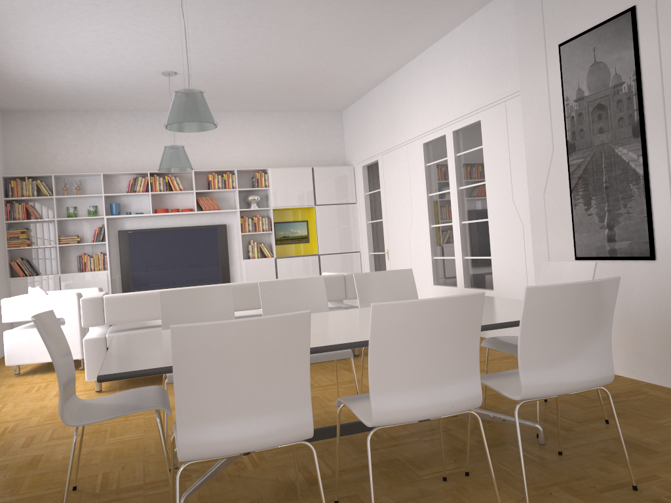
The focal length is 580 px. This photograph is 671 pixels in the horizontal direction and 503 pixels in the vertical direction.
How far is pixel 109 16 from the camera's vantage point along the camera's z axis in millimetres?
5596

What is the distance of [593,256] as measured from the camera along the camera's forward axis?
15.0 feet

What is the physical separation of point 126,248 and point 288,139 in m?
3.22

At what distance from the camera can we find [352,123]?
988cm

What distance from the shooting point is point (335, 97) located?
367 inches

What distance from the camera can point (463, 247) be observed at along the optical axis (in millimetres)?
6801

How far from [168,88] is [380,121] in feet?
10.2

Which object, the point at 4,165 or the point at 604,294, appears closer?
the point at 604,294

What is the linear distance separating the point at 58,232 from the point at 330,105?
4719mm

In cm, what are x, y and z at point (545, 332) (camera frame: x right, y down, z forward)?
(86, 38, 238)

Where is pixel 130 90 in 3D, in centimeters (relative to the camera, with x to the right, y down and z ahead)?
(-284, -207, 806)

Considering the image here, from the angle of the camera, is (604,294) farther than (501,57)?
No

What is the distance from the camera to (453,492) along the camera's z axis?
2603 mm

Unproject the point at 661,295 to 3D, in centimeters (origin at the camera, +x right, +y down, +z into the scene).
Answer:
(224, 38, 400)

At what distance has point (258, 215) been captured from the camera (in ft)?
31.2

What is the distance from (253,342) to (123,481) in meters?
1.63

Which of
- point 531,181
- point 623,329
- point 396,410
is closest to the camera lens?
point 396,410

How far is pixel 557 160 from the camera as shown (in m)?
4.90

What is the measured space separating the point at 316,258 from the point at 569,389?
7.39 m

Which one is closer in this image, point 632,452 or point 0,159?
point 632,452

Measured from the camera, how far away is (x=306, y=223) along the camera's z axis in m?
9.95

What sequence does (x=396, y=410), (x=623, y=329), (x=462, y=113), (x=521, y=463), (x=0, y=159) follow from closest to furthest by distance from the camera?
1. (x=396, y=410)
2. (x=521, y=463)
3. (x=623, y=329)
4. (x=462, y=113)
5. (x=0, y=159)

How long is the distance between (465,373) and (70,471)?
5.63ft
